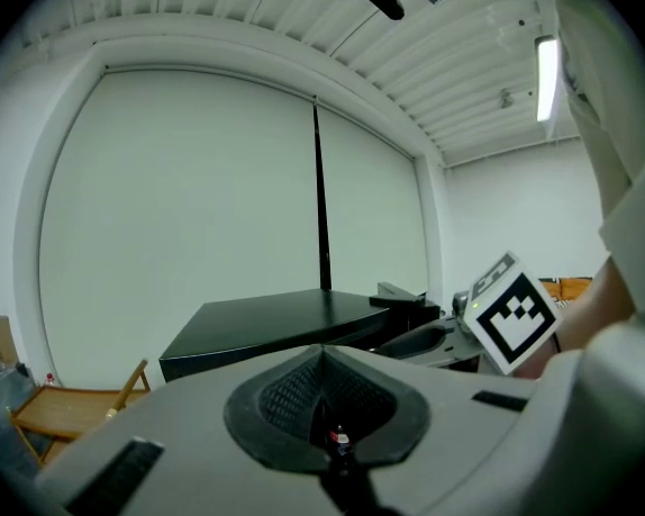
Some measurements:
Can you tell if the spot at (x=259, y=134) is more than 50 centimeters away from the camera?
Yes
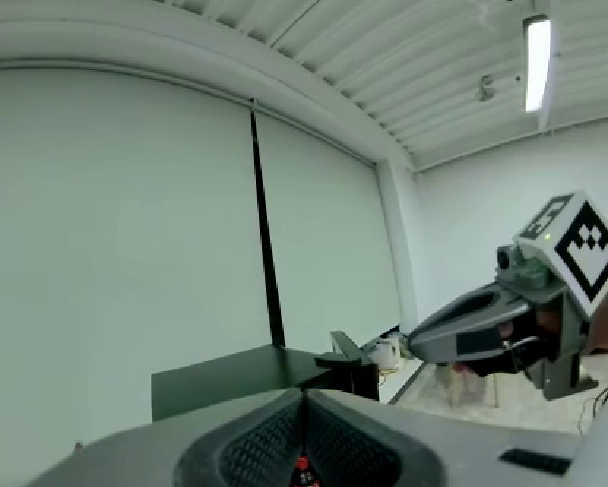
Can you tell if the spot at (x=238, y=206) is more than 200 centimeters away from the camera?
No
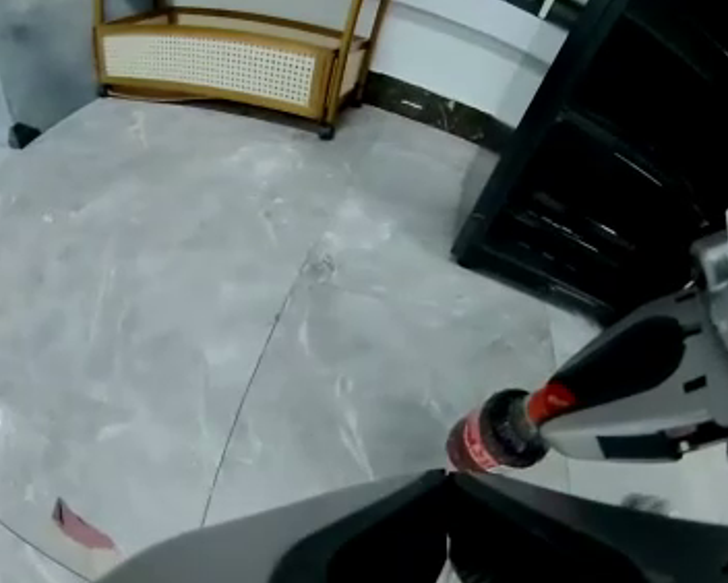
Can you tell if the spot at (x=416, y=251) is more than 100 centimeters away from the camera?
No
